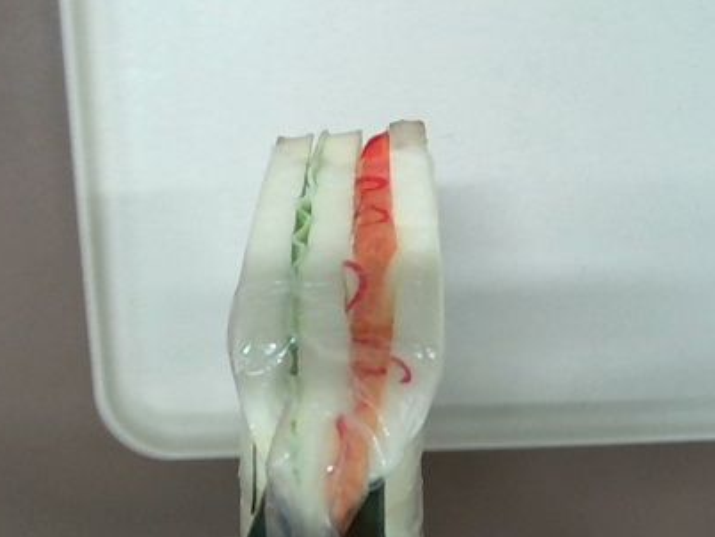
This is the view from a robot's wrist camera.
Point (132, 301) is further than point (274, 255) by how much in cm? Just the number. 14.1
depth from camera for point (502, 82)
I need it in cm. Just the number. 30.8
Work out how far point (541, 120) is from the camera's viewpoint. I need it in cm. Just the number. 31.1
depth of point (502, 299)
I need it in cm. Just the number. 32.5
Give me the depth of point (388, 100). I need it in cm. Just the number. 30.7
Let me know the depth of point (639, 269). I need it in cm. Just the number. 32.5
In the actual world, point (502, 299) is how far from point (541, 120) in cm? Just the number. 8.4
